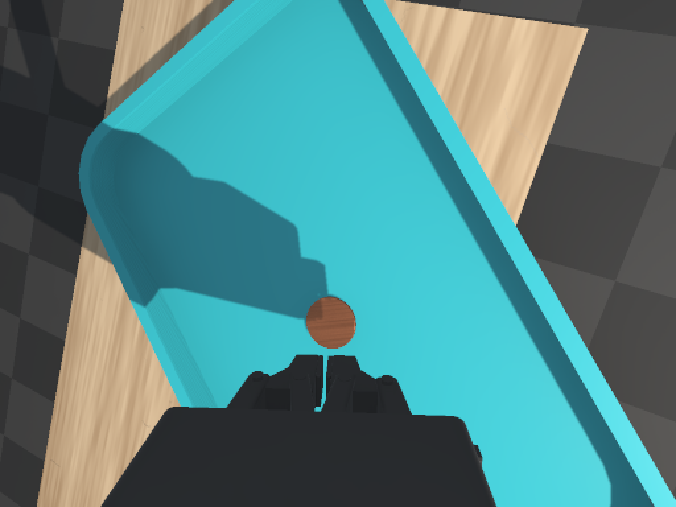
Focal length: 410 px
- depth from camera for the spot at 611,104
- 16.1 cm
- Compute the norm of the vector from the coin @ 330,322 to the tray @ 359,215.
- 5.4 cm
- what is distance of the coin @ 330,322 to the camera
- 20.2 cm
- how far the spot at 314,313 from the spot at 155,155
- 12.7 cm
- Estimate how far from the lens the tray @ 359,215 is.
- 19.5 cm
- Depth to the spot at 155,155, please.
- 23.1 cm
